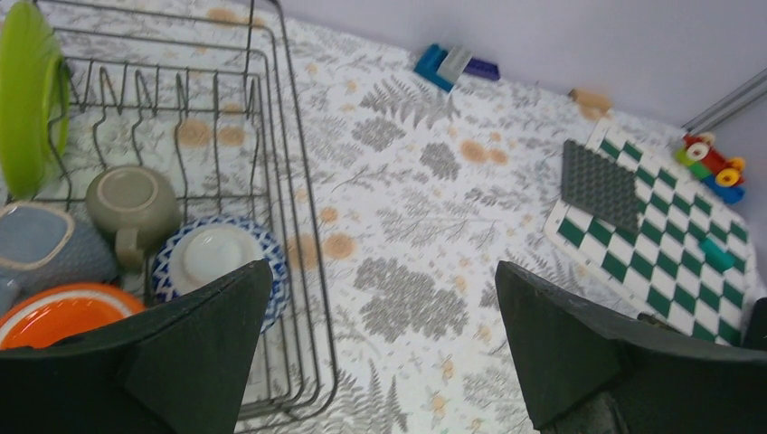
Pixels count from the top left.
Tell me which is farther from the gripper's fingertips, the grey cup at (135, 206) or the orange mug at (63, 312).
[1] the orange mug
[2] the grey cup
[2]
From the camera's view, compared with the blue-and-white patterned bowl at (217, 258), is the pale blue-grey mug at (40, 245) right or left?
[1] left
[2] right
[1]
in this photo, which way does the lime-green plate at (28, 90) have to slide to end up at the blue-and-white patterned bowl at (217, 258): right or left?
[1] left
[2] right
[2]
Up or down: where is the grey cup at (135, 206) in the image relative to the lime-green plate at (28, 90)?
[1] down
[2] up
[1]
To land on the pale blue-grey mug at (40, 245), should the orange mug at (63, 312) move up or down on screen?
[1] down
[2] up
[2]
